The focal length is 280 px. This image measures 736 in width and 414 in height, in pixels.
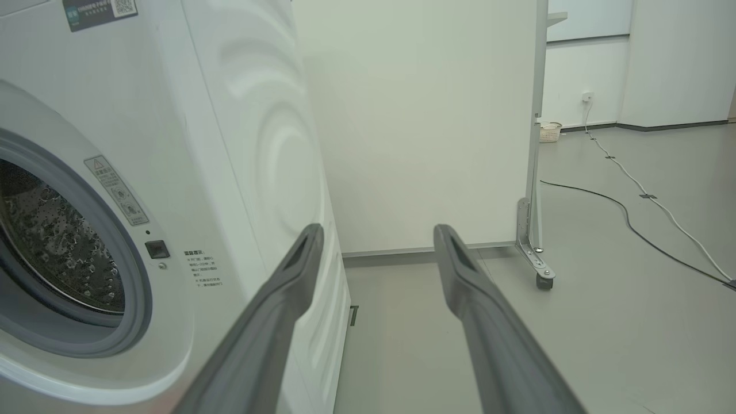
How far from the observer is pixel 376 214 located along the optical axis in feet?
3.184

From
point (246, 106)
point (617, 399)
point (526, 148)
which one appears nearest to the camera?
point (246, 106)

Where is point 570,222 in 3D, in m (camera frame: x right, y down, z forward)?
(0.870, -0.030, 1.219)

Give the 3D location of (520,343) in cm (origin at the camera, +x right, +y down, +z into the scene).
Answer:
(3.3, 2.5, 6.2)

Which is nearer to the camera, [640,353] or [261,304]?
[261,304]

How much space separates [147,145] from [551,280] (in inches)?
37.82

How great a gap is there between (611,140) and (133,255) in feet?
11.061

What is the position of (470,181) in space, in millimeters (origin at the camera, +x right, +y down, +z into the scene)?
(320, -154, 902)

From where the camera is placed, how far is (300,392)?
0.423 m

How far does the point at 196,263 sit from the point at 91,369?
0.328 m

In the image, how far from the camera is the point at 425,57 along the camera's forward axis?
0.769 m

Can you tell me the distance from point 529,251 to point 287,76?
0.886 m

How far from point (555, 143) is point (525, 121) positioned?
2344 millimetres

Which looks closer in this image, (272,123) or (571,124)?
(272,123)

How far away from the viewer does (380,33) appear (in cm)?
75.2

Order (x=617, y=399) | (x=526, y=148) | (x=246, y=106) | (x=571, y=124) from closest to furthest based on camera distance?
(x=246, y=106) → (x=617, y=399) → (x=526, y=148) → (x=571, y=124)

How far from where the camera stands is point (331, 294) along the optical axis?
0.664m

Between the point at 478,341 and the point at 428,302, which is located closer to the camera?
the point at 478,341

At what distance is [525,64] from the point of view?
2.492ft

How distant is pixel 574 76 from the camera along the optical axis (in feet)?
9.364

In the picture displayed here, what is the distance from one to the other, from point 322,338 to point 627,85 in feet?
12.882

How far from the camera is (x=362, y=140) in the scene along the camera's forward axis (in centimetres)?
87.1

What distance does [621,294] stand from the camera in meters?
0.788
